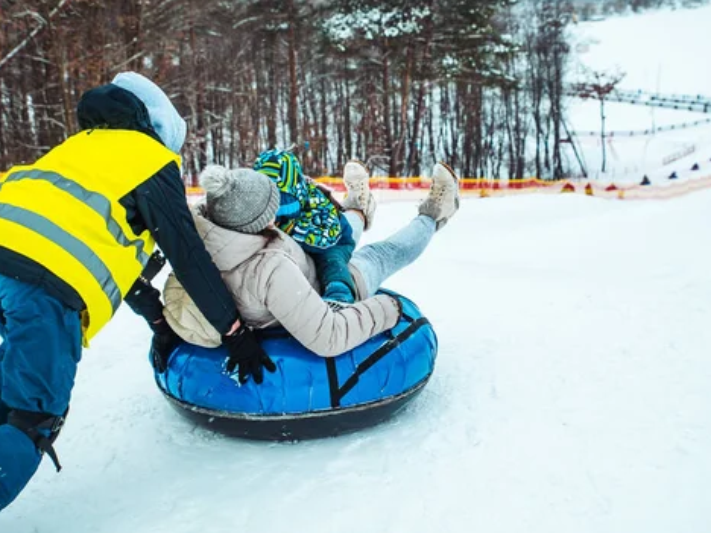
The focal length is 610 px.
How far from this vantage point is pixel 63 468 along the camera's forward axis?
2.46 metres

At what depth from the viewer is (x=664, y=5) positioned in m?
76.8

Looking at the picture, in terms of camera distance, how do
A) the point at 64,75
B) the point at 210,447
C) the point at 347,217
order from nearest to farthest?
the point at 210,447 < the point at 347,217 < the point at 64,75

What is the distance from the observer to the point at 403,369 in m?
2.63

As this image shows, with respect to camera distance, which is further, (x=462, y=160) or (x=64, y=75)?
(x=462, y=160)

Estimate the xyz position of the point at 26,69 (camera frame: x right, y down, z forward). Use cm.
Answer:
(-968, -581, 1843)

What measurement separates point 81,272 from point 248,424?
934mm

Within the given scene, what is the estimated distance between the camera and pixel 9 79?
18.7 meters

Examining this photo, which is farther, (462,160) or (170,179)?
(462,160)

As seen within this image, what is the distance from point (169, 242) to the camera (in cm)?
215

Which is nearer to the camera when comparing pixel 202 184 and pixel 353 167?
pixel 202 184

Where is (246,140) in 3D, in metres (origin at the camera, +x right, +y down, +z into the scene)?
(-3.96, -4.60, 22.60)

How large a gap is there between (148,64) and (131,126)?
704 inches

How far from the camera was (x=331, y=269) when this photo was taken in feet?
10.3

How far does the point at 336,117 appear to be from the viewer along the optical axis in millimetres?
28605

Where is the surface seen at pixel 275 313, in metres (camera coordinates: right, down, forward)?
(-0.31, 0.18, 2.40)

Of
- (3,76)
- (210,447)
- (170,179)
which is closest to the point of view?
(170,179)

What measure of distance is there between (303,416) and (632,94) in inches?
2072

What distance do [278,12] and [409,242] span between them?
15210mm

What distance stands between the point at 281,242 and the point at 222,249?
0.29 meters

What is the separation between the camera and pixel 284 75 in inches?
1023

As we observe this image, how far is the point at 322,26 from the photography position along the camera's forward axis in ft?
61.8

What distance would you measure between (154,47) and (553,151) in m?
22.5
